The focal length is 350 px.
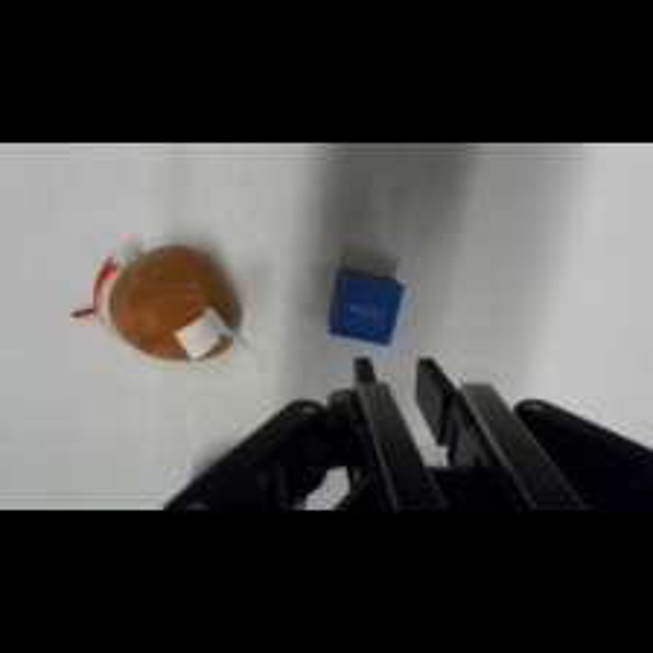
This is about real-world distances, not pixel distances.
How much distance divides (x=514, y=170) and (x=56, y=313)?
18.17 inches

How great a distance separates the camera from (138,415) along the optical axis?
14.77 inches

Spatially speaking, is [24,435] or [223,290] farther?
[24,435]

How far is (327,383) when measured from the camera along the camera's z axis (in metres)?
0.37

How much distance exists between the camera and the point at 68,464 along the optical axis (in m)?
0.39

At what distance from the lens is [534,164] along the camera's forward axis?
12.74 inches

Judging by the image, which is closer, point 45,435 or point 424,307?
point 424,307

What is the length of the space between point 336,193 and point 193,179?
0.434 feet

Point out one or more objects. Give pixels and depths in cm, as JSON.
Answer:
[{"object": "blue cube", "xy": [365, 304], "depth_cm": 29.9}, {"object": "ball", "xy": [167, 301], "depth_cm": 27.4}]

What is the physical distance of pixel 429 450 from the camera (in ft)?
1.23

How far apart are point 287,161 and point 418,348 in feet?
0.72

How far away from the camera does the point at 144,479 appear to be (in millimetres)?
392

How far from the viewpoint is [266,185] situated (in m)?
0.33

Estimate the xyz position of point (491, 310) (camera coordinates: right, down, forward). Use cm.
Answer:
(16.3, -2.1, 35.2)

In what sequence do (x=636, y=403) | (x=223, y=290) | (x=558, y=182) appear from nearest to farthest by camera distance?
(x=223, y=290)
(x=558, y=182)
(x=636, y=403)

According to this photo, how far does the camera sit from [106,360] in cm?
36.2

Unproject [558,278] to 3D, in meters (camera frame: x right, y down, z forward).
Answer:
(0.226, -0.052, 0.346)

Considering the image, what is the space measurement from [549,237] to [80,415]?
51.0cm
